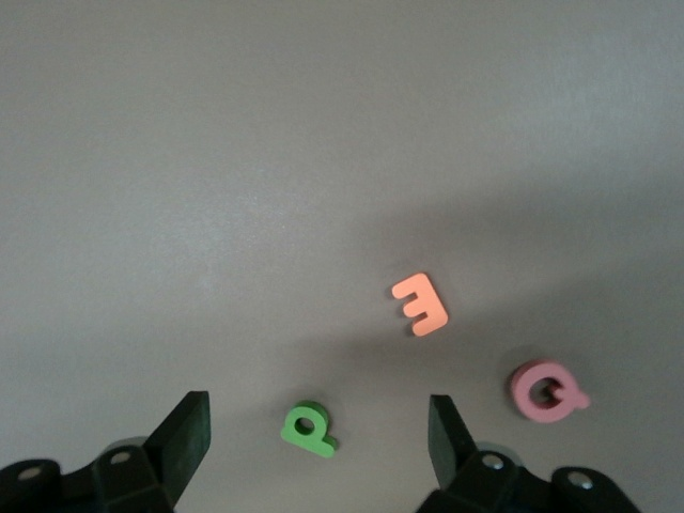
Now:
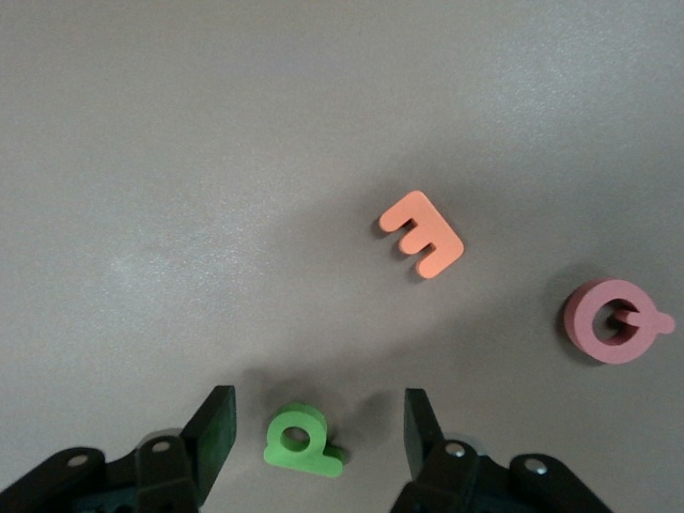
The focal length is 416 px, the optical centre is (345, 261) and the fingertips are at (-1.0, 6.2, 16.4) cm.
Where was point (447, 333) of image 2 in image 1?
[426, 375]
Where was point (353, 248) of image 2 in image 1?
[370, 302]
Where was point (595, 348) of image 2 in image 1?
[529, 408]
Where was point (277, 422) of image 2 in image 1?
[293, 412]
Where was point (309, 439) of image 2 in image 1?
[314, 428]
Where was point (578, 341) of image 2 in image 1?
[517, 401]
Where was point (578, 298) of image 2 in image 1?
[523, 370]
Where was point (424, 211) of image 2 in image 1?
[425, 288]
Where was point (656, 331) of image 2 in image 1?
[575, 405]
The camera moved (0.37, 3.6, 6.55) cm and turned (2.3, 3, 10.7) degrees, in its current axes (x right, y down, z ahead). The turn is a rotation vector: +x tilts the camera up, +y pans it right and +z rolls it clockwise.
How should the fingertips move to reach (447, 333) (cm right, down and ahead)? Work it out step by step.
Match in image 1: (426, 375)
Lens distortion: small
With the camera's turn undone = (426, 375) rotated by (-2.3, -3, -10.7) degrees = (426, 377)
Disparity in y = 377 − 333 = 44 px
Pixels from centre = 377 − 261 = 116 px
Depth = (focal length × move down − pixels from centre × move ahead) ÷ disparity = (416 × 3.6 − 116 × 6.55) ÷ 44 = (1497.6 − 759.8) ÷ 44 = 737.8 ÷ 44 = 16.8 cm
Right of the camera = (x − centre x) × depth ÷ focal length = (447 − 345) × 16.8 ÷ 416 = 4.1 cm
Down from the camera = (y − centre y) × depth ÷ focal length = (333 − 261) × 16.8 ÷ 416 = 2.9 cm
From the fingertips = (right, down, depth) − fingertips = (4.1, 2.9, 16.8) − (-1.0, 6.2, 16.4) = (5.1, -3.3, 0.4) cm
Between the fingers? no
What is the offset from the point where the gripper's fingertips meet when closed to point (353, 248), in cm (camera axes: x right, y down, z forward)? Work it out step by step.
Match in image 1: (370, 302)
Lens distortion: small
With the camera's turn undone = (370, 302) rotated by (-2.3, -3, -10.7) degrees = (357, 315)
Disparity in y = 315 − 248 = 67 px
Pixels from centre = 315 − 261 = 54 px
Depth = (focal length × move down − pixels from centre × move ahead) ÷ disparity = (416 × 3.6 − 54 × 6.55) ÷ 67 = (1497.6 − 353.7) ÷ 67 = 1143.9 ÷ 67 = 17.1 cm
Right of the camera = (x − centre x) × depth ÷ focal length = (353 − 345) × 17.1 ÷ 416 = 0.3 cm
Down from the camera = (y − centre y) × depth ÷ focal length = (248 − 261) × 17.1 ÷ 416 = -0.5 cm
From the fingertips = (right, down, depth) − fingertips = (0.3, -0.5, 17.1) − (-1.0, 6.2, 16.4) = (1.3, -6.7, 0.7) cm
Between the fingers? no
